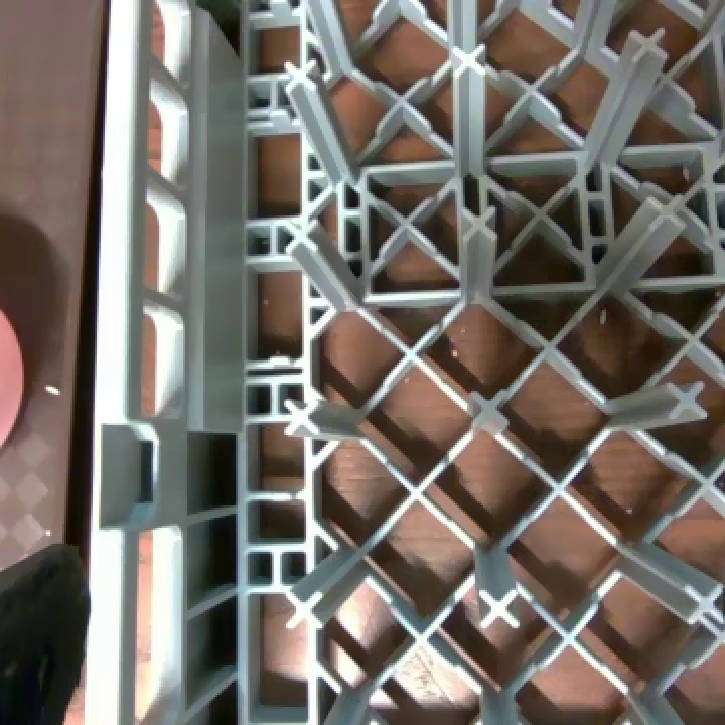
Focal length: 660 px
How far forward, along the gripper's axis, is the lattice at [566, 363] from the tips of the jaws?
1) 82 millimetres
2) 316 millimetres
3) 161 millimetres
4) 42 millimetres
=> 3
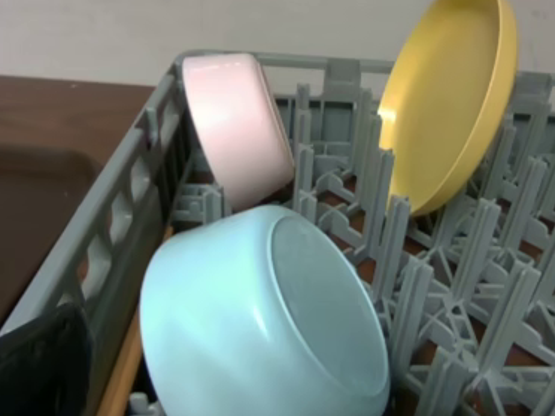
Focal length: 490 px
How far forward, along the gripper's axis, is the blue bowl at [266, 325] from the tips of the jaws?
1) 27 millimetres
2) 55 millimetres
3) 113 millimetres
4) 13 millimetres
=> 2
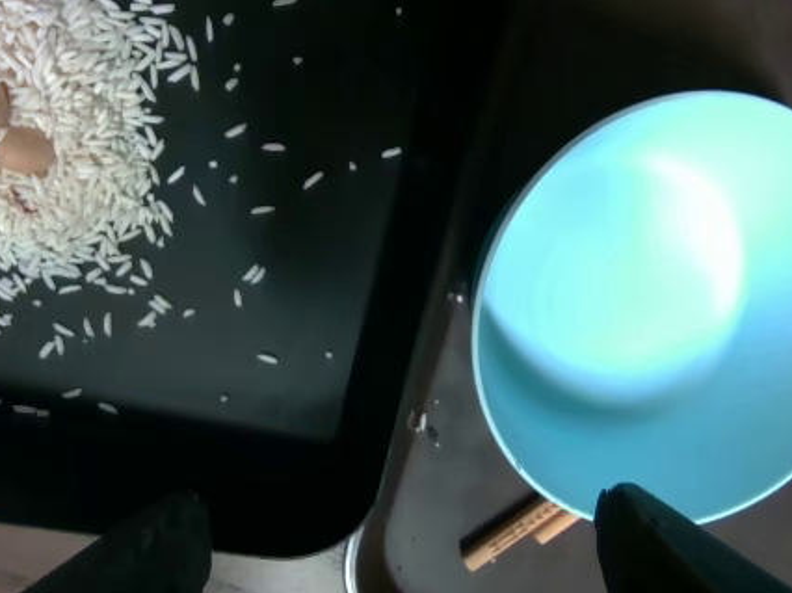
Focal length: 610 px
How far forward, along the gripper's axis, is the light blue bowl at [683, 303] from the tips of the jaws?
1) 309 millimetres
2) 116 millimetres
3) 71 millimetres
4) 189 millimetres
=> 2
